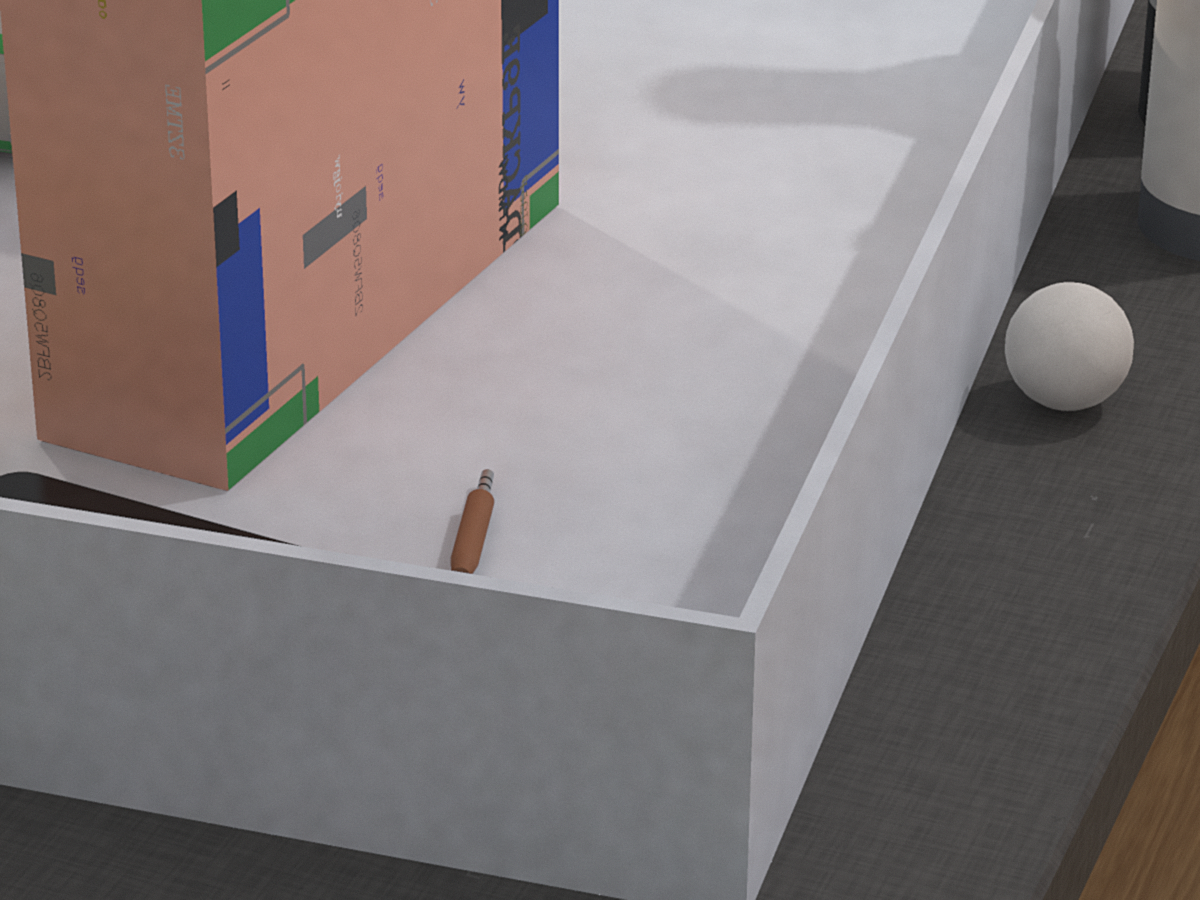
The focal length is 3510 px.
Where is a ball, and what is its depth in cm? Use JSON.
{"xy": [1069, 346], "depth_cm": 94.2}
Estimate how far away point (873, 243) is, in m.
1.046
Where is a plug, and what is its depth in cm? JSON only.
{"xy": [473, 526], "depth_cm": 89.0}
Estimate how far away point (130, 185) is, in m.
0.885
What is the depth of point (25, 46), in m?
0.880
